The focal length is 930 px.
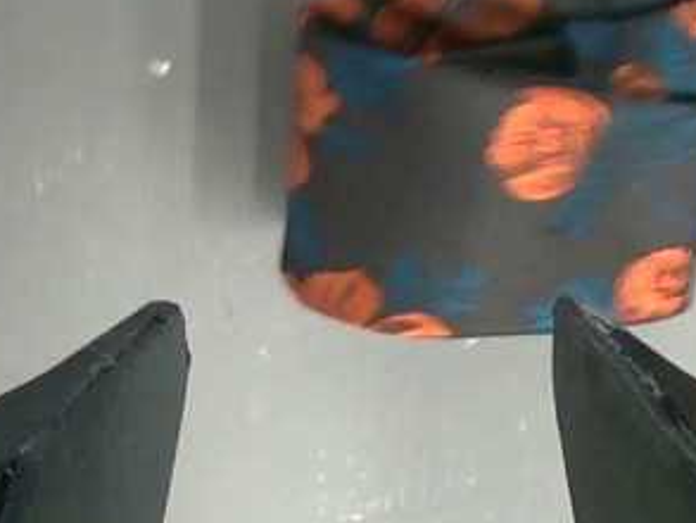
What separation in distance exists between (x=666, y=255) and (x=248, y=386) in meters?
0.110

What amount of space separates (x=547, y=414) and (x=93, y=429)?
208 millimetres

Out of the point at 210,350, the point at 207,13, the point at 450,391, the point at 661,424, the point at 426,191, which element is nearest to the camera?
the point at 661,424

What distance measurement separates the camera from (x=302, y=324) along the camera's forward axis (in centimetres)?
24.2

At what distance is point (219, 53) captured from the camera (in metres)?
0.202

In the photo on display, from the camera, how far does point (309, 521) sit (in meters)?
0.273

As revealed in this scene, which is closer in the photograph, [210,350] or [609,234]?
[609,234]

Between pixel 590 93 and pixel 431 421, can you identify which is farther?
pixel 431 421

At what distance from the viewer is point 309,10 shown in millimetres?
199

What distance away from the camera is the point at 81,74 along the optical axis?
7.62 inches

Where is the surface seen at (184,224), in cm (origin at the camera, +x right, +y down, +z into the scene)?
(-3.8, -0.9, 21.7)

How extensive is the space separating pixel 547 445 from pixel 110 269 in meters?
0.152

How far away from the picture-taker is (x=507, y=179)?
0.176 m

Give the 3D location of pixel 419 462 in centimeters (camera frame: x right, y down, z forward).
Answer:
(2.1, 5.9, 27.8)

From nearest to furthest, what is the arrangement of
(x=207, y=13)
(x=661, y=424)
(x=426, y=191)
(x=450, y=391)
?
1. (x=661, y=424)
2. (x=426, y=191)
3. (x=207, y=13)
4. (x=450, y=391)

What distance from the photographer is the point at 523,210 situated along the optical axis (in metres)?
0.181

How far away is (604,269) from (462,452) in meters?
0.106

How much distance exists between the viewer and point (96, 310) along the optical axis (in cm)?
21.9

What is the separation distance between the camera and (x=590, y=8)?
0.740 ft

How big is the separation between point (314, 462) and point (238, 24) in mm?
126

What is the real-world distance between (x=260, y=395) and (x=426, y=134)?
4.01 inches

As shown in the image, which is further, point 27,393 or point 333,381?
point 333,381

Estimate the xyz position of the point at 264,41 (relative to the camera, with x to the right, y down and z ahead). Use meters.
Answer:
(-0.019, -0.049, 0.204)
